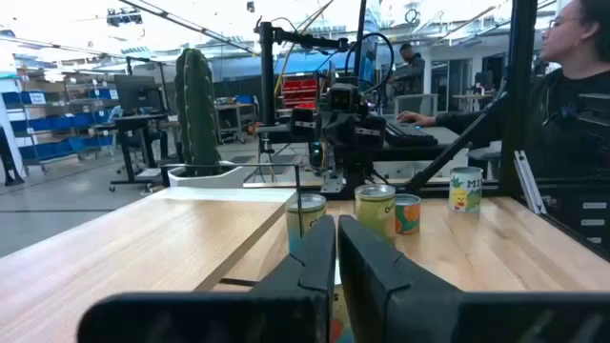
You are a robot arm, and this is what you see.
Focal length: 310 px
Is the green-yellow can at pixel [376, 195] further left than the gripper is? nope
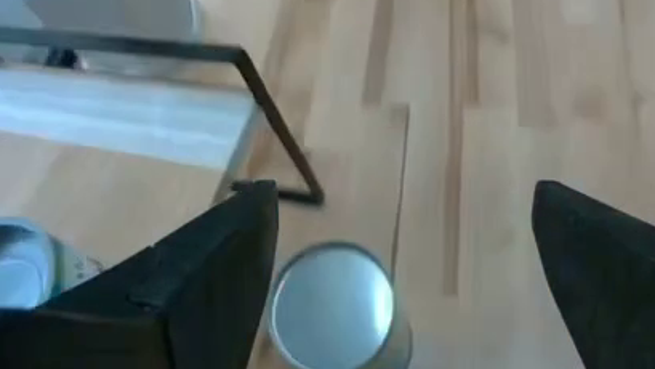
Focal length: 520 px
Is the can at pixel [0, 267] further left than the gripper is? yep
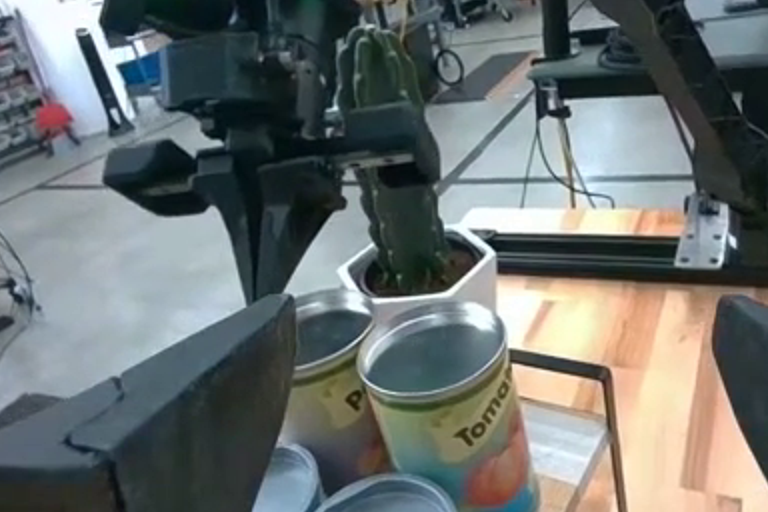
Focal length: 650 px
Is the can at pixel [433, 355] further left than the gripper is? yep
